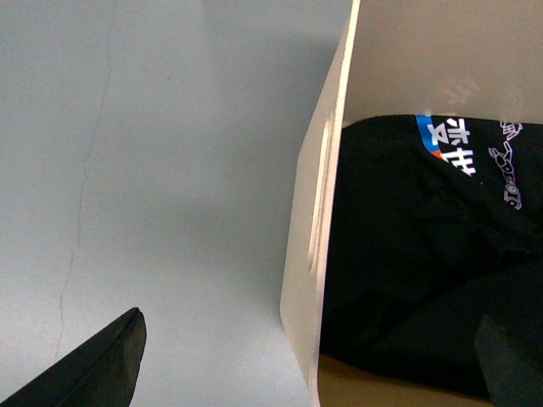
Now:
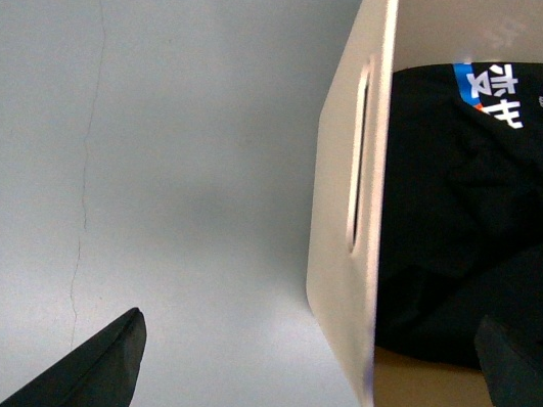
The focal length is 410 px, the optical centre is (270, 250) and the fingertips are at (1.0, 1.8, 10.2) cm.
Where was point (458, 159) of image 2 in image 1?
[417, 197]
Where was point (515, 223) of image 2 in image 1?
[465, 256]
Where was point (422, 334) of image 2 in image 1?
[381, 352]
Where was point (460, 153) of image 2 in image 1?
[420, 193]
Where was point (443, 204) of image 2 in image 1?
[403, 236]
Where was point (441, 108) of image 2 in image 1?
[404, 152]
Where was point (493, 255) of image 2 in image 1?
[446, 283]
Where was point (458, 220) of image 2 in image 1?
[416, 251]
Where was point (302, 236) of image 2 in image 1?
[278, 259]
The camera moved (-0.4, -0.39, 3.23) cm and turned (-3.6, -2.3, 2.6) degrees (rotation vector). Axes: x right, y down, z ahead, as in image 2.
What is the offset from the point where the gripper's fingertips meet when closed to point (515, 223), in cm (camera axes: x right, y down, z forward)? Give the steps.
Same point in image 1: (465, 256)
Lens distortion: small
Corrected for the turn = (465, 256) rotated by (3.6, 2.3, -2.6) degrees = (485, 221)
Shift in x = 485 - 515 = -30 px
Pixels from centre = 485 - 270 = 215 px
Depth = (focal length * move right - pixels from centre * move ahead) / shift = (410 * (-0.4) - 215 * 3.23) / (-30) = (-164 - 694.45) / (-30) = -858.45 / (-30) = 28.6 cm
Right of the camera ~ 17.3 cm
Down from the camera ~ -1.9 cm
Offset = (right, down, depth) - fingertips = (17.3, -1.9, 28.6) - (1.0, 1.8, 10.2) = (16.3, -3.7, 18.4) cm
Between the fingers? no
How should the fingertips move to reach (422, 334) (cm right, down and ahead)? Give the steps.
Same point in image 1: (381, 352)
Lens distortion: small
Corrected for the turn = (381, 352) rotated by (3.6, 2.3, -2.6) degrees = (401, 321)
Shift in x = 401 - 422 = -21 px
Pixels from centre = 401 - 270 = 131 px
Depth = (focal length * move right - pixels from centre * move ahead) / shift = (410 * (-0.4) - 131 * 3.23) / (-21) = (-164 - 423.13) / (-21) = -587.13 / (-21) = 28.0 cm
Right of the camera = (x - centre x) * depth / focal length = (422 - 270) * 28.0 / 410 = 10.4 cm
Down from the camera = (y - centre y) * depth / focal length = (334 - 250) * 28.0 / 410 = 5.7 cm
Offset = (right, down, depth) - fingertips = (10.4, 5.7, 28.0) - (1.0, 1.8, 10.2) = (9.4, 3.9, 17.8) cm
Between the fingers? no
